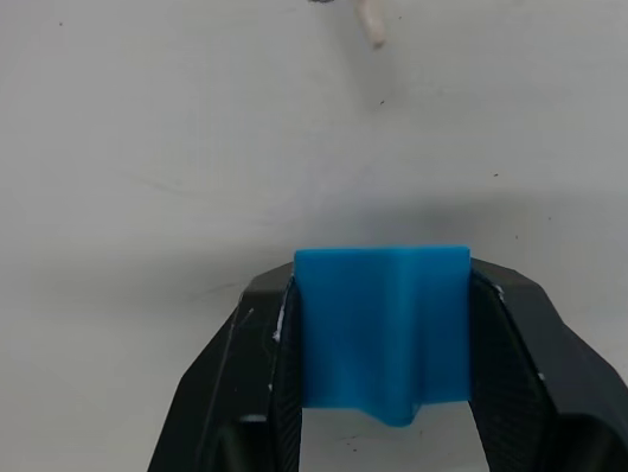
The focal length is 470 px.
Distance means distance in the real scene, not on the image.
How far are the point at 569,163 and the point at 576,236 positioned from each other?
1.7cm

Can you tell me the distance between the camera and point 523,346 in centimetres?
6.3

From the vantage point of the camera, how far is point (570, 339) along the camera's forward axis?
0.210 ft

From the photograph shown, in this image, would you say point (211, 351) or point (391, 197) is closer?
point (211, 351)

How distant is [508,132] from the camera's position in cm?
10.4

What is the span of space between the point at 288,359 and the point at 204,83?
0.07 m

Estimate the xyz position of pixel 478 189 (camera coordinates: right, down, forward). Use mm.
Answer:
(37, -11, 103)

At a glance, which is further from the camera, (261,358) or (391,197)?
(391,197)

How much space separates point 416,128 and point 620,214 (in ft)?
0.16

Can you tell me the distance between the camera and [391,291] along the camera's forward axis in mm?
79

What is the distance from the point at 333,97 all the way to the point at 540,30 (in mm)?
51

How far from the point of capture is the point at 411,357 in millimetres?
79

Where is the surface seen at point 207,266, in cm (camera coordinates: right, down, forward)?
(-2.4, 0.7, 10.7)

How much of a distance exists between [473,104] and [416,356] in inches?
2.35

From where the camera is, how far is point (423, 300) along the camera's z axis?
3.17 inches

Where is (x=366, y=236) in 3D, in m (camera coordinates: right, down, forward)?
(0.012, 0.000, 0.104)

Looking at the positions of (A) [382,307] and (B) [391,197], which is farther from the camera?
(B) [391,197]

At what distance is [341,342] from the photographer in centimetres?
8.2

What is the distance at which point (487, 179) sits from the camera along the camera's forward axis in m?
0.10

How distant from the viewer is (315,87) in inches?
4.22
